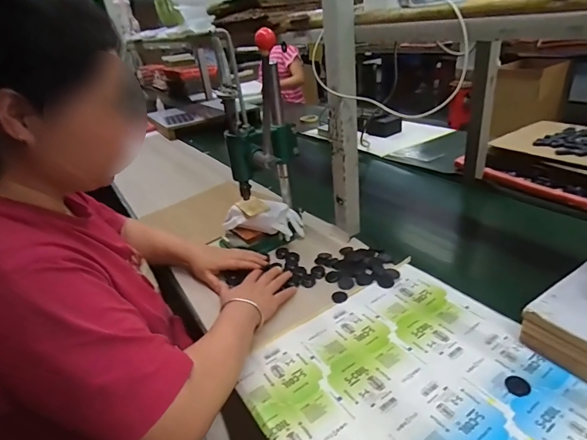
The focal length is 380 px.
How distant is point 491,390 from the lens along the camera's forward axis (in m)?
0.492

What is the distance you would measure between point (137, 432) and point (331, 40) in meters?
0.653

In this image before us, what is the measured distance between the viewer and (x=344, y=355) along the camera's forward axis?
1.887 ft

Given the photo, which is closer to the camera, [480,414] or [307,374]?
[480,414]

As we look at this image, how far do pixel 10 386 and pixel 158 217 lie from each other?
759 mm

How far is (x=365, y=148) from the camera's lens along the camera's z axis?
4.622 feet

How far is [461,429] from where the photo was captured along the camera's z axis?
17.78 inches

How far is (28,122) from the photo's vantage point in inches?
17.23

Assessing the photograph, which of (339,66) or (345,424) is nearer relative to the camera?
(345,424)

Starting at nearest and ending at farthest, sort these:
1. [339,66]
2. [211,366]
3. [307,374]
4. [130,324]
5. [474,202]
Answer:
[130,324], [211,366], [307,374], [339,66], [474,202]

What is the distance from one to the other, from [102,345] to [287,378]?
264mm

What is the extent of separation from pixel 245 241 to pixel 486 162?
2.365ft

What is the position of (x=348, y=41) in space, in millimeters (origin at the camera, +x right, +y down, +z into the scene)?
(97, -315, 682)

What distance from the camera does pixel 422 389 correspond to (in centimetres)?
50.7

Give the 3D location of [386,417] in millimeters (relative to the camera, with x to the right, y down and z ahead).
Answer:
(120, 254, 481)

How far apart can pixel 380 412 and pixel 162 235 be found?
0.584m

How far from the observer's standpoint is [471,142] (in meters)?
1.021

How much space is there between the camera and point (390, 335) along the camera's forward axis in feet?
1.965

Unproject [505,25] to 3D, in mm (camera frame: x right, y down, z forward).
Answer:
(255, -233, 462)

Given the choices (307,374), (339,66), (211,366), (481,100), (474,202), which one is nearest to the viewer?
(211,366)

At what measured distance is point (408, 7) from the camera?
600 mm

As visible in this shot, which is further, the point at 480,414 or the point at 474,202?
the point at 474,202

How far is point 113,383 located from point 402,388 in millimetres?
361
